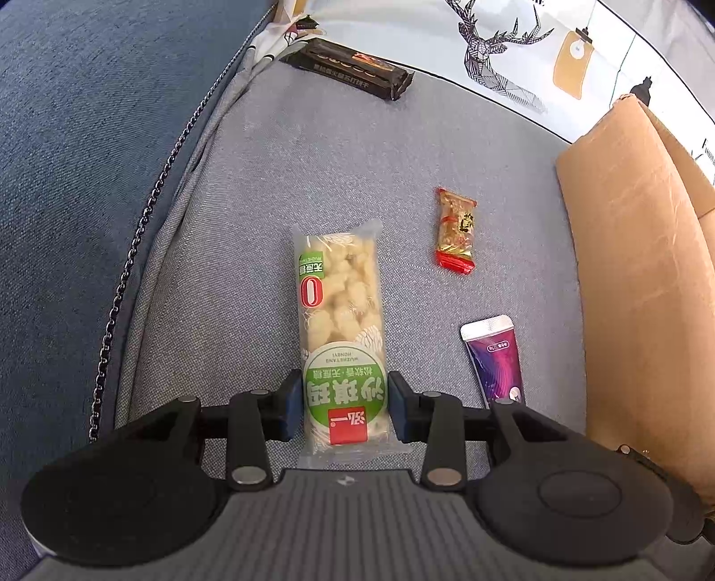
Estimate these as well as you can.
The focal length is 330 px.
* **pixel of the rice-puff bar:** x=339, y=330
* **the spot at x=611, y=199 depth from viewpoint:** 0.209 m
